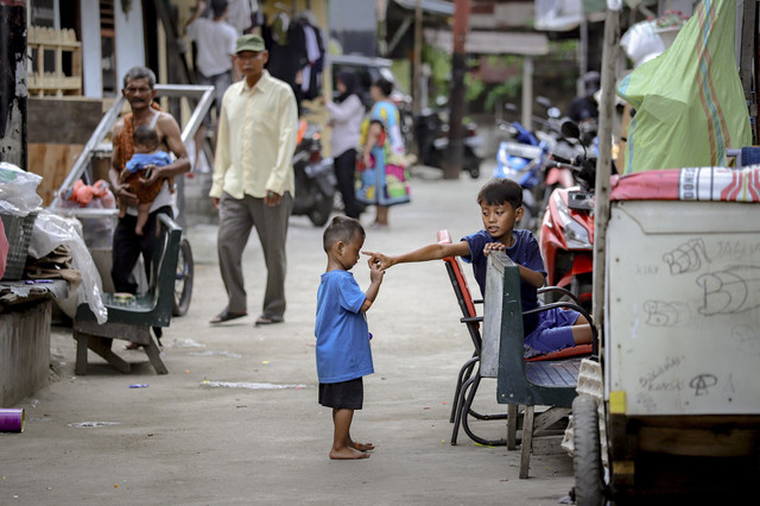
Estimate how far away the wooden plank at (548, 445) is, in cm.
1013.9
